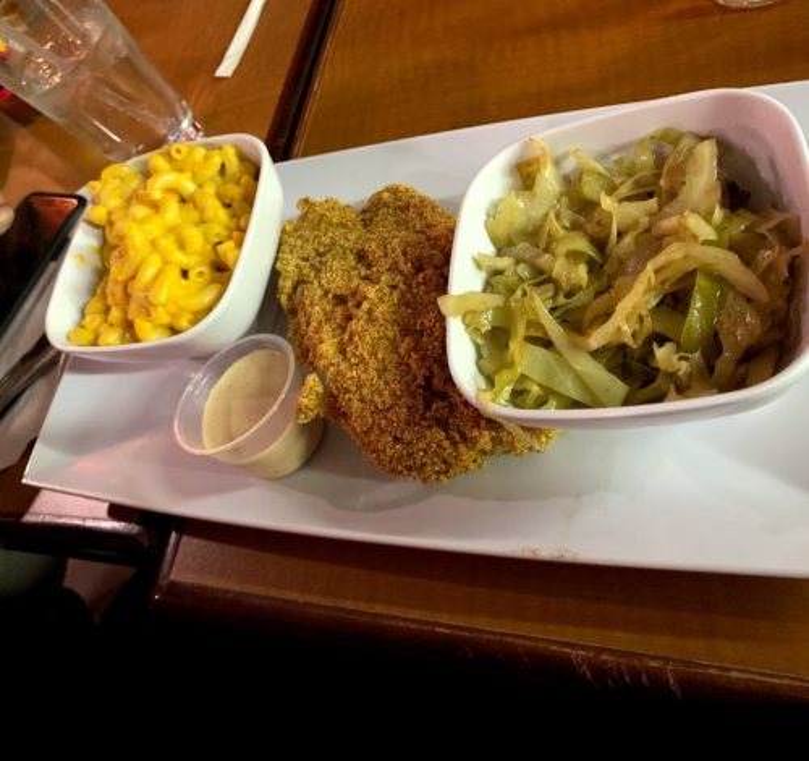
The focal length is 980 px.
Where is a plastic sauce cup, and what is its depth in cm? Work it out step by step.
Location: (248, 410)
Endpoints: (216, 355), (287, 473)
Apparent size = √((287 - 216)² + (473 - 355)²) = 138 px
True size ≈ 6.5 cm
Distance from the camera = focal length · true size / apparent size = 980 · 6.5 / 138 = 46.2 cm
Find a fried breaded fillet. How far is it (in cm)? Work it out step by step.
Location: (384, 334)
Endpoints: (329, 201), (442, 480)
Apparent size = √((442 - 329)² + (480 - 201)²) = 301 px
True size ≈ 12.9 cm
Distance from the camera = focal length · true size / apparent size = 980 · 12.9 / 301 = 42.0 cm
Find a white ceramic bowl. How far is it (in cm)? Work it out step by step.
Location: (219, 316)
Endpoints: (52, 344), (280, 221)
Apparent size = √((280 - 52)² + (344 - 221)²) = 259 px
True size ≈ 12.6 cm
Distance from the camera = focal length · true size / apparent size = 980 · 12.6 / 259 = 47.7 cm
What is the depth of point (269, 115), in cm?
59.2
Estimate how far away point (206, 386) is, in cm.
47.9
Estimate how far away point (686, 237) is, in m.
0.373
